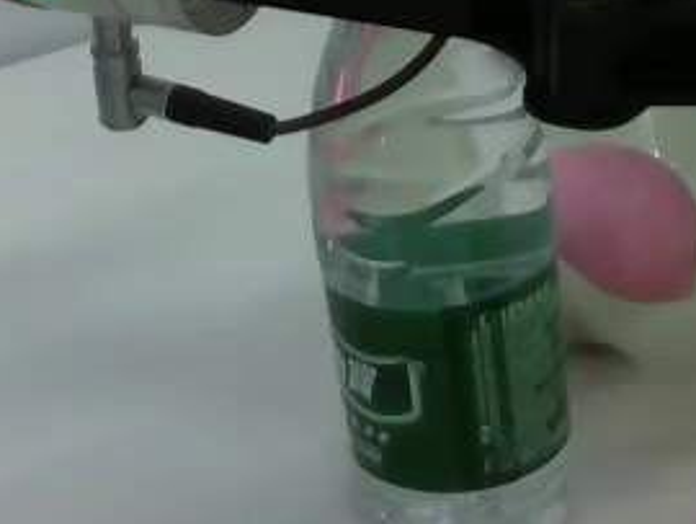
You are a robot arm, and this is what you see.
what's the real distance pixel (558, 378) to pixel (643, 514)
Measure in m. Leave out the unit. 0.054
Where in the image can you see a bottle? (449, 349)
